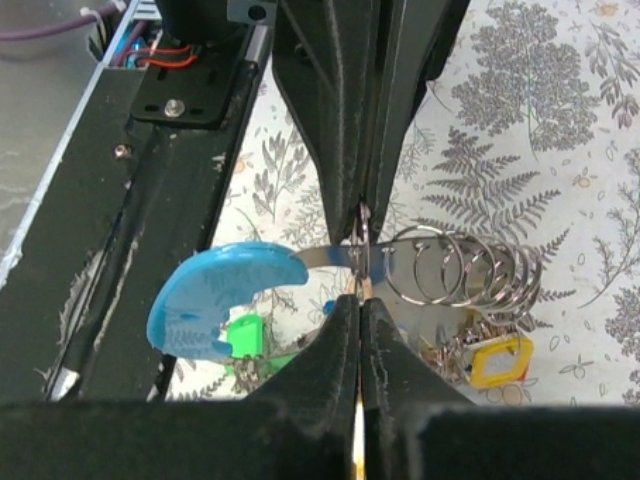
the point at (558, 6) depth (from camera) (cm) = 43.6
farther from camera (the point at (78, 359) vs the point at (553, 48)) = point at (553, 48)
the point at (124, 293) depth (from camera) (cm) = 35.8
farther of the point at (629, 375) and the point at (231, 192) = point at (231, 192)
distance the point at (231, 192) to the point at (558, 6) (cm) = 30.5
